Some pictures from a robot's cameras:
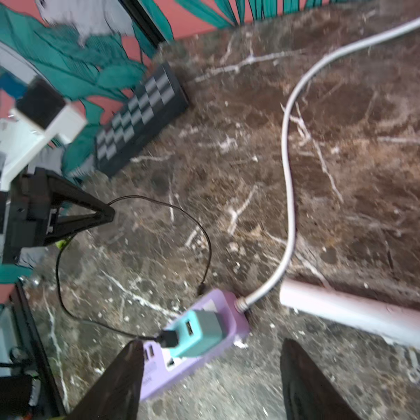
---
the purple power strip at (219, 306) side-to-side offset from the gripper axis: 0.9 centimetres right
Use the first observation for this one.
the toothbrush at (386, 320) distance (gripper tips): 16.2 centimetres
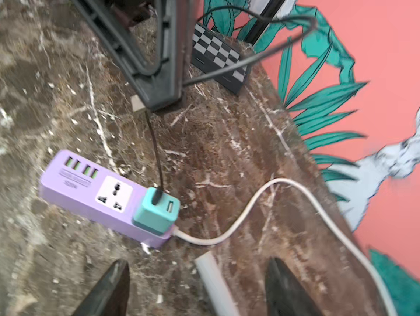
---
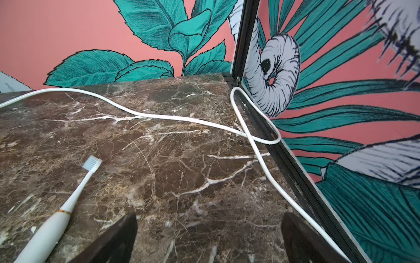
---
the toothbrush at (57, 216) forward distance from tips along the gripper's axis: 5.4 centimetres
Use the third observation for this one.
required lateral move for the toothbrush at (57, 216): left
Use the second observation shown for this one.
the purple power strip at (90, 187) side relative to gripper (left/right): left
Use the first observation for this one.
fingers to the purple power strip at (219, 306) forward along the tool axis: 12.1 centimetres
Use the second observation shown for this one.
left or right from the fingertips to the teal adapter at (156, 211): left
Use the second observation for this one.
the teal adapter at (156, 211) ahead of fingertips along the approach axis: 13.0 centimetres
